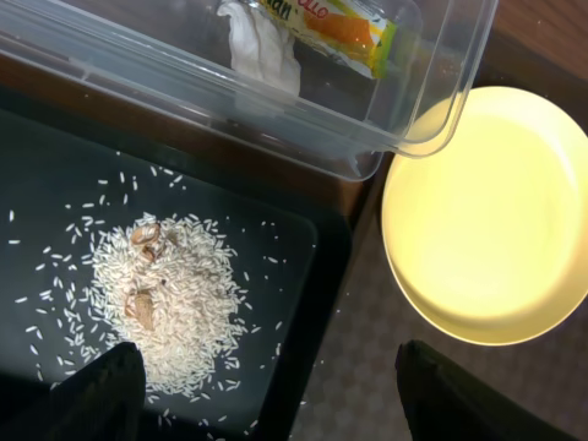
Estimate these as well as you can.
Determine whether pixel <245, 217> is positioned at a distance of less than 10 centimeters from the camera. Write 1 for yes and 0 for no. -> 0
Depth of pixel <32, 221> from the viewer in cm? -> 24.0
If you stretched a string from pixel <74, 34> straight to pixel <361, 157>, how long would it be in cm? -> 19.5
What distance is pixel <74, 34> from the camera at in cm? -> 21.4
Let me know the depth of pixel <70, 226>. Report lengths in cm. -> 24.5
